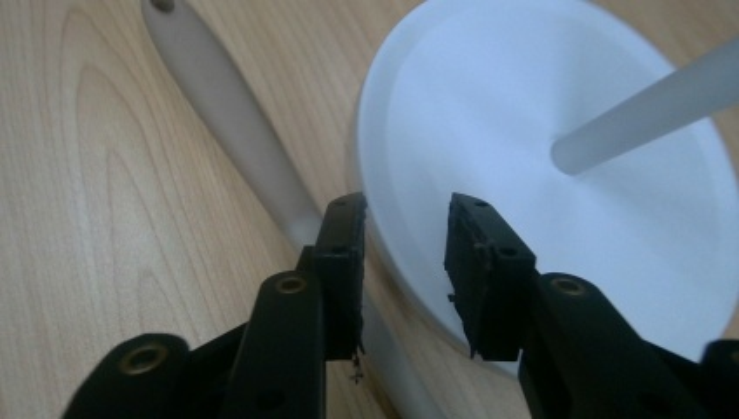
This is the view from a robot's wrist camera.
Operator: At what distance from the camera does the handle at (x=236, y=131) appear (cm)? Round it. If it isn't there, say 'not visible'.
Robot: 16
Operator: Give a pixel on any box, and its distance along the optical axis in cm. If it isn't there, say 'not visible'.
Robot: not visible
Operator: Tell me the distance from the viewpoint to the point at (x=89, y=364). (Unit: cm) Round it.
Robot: 13
